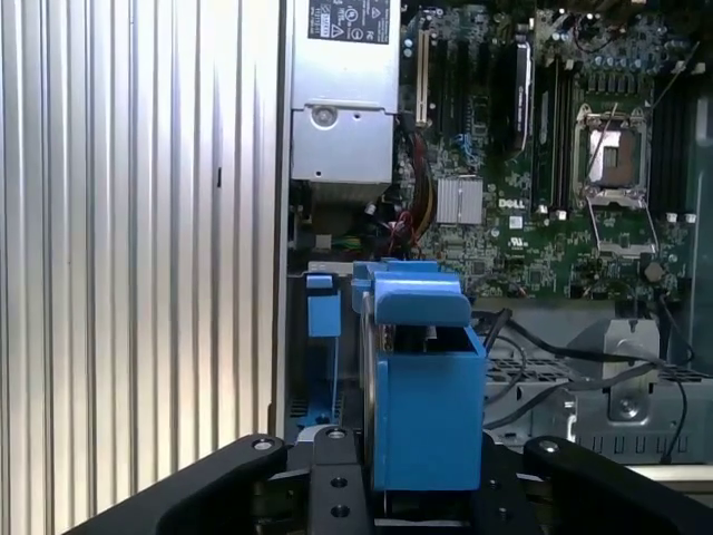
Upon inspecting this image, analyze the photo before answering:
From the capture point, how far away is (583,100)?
431 mm

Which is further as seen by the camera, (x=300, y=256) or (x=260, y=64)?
(x=260, y=64)

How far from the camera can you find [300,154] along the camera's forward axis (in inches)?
10.67

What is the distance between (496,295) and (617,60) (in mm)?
262

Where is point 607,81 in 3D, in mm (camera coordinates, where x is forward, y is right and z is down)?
(428, 247, -188)

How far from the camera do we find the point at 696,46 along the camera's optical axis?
42.6 centimetres

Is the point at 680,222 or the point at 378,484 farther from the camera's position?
the point at 680,222

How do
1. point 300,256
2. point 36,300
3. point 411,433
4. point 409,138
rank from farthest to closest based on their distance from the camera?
point 36,300
point 409,138
point 300,256
point 411,433

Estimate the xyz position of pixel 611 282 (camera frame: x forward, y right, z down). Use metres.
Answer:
(0.441, 0.257, 0.009)

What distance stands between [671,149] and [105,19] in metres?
0.569

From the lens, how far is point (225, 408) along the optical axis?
438mm

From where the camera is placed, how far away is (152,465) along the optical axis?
0.432 meters

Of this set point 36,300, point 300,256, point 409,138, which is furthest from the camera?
point 36,300

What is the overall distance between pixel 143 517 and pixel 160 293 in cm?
38.4

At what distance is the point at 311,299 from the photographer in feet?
0.930

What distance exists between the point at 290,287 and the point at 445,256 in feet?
0.616

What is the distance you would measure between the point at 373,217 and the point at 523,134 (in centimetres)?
14.0

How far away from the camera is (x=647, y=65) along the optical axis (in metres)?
0.433

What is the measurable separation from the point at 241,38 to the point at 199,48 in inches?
1.62

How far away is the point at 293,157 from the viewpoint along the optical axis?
27.1 centimetres

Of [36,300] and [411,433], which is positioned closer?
[411,433]

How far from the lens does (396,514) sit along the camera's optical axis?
9.6 centimetres

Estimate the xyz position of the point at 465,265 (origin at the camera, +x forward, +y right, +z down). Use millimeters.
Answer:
(428, 106, -7)
